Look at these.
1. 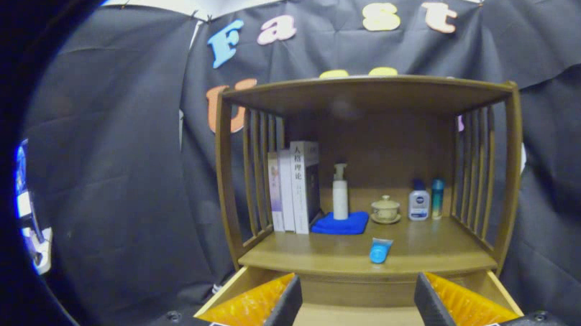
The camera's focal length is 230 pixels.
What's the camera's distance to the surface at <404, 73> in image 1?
I'd say 886 mm.
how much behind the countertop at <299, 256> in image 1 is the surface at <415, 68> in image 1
420 mm more distance.
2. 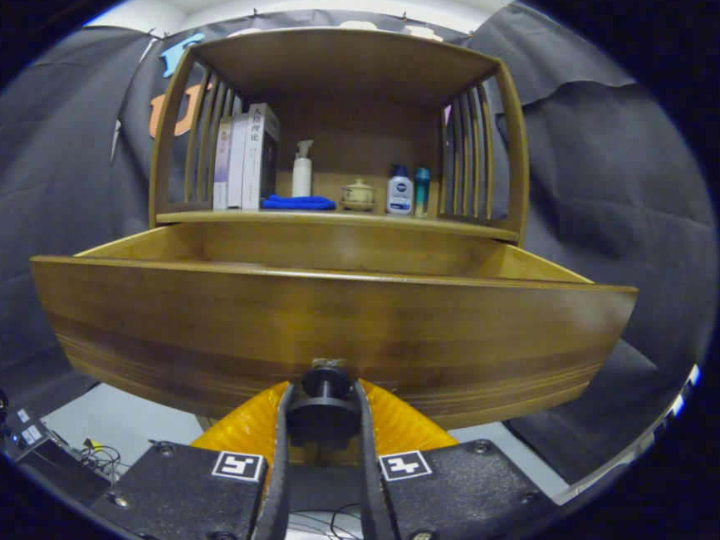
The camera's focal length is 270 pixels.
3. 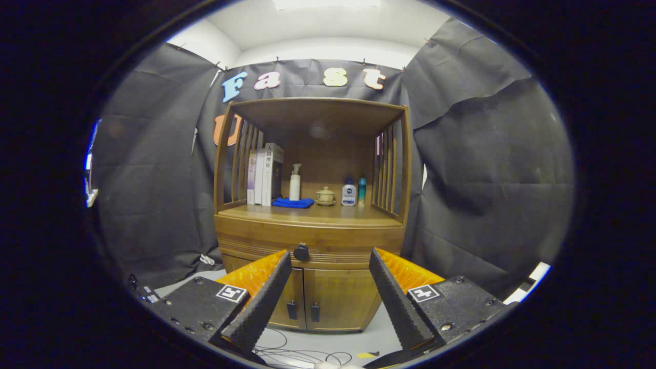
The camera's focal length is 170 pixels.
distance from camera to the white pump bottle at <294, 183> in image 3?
Approximately 703 mm.
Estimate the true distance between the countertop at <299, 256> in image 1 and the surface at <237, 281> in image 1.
Best guess: 149 mm.
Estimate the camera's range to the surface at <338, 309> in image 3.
403 mm from the camera.
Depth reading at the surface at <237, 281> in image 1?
Maybe 399 mm.
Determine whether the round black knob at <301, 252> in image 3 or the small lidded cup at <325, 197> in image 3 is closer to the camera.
That's the round black knob.
